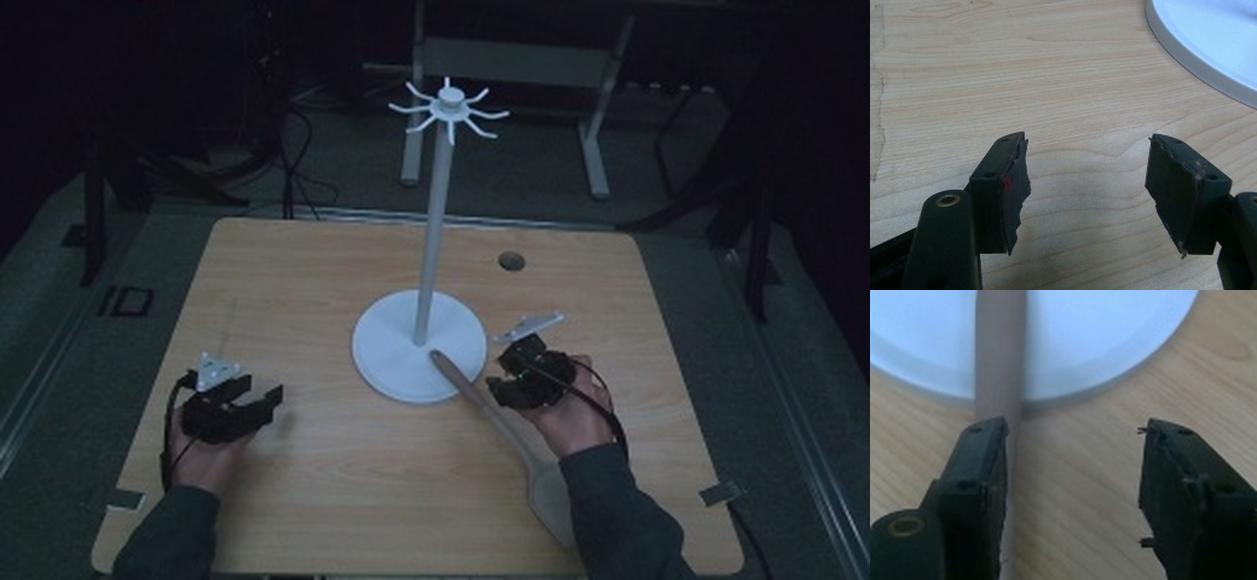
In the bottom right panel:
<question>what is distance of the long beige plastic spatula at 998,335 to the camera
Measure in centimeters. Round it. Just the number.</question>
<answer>18</answer>
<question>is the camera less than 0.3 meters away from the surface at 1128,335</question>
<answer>Yes</answer>
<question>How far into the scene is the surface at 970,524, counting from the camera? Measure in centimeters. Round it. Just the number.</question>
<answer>8</answer>
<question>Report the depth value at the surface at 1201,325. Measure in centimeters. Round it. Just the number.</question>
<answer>23</answer>
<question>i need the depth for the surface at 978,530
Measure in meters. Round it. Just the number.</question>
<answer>0.08</answer>
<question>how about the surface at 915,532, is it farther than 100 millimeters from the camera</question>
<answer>No</answer>
